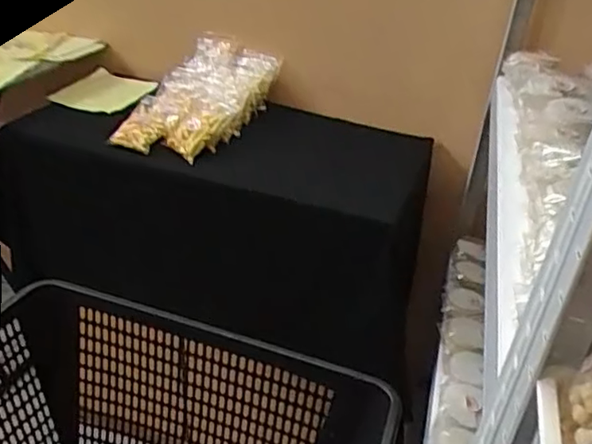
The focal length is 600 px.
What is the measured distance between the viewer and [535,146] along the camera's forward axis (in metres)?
0.733

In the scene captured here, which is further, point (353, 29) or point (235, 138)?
point (235, 138)

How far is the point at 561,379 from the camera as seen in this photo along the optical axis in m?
0.356

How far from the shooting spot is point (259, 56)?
1.272 metres

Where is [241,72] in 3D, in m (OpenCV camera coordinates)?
(-0.113, -0.310, 1.244)

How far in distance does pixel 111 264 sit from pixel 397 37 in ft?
2.600

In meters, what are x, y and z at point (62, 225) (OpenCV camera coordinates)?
(-0.505, 0.008, 1.301)

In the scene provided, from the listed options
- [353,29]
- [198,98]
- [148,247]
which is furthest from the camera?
[148,247]

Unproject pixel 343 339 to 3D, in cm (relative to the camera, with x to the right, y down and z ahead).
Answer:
(11.6, 28.7, 147.1)

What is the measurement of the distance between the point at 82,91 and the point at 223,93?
45.2 cm

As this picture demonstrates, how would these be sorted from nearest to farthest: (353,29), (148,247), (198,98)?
(353,29), (198,98), (148,247)

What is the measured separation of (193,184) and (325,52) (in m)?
0.351

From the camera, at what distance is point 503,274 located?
615 millimetres

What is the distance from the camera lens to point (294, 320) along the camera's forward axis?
1429 millimetres

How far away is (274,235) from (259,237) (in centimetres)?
3.6

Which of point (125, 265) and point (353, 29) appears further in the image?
point (125, 265)

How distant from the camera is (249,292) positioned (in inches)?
54.08

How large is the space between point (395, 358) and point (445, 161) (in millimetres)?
524

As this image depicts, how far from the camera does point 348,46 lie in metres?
1.094

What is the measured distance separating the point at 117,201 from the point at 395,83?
613 millimetres

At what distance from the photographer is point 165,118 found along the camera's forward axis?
1.143 meters

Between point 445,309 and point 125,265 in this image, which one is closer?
point 445,309

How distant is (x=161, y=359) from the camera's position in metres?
0.879
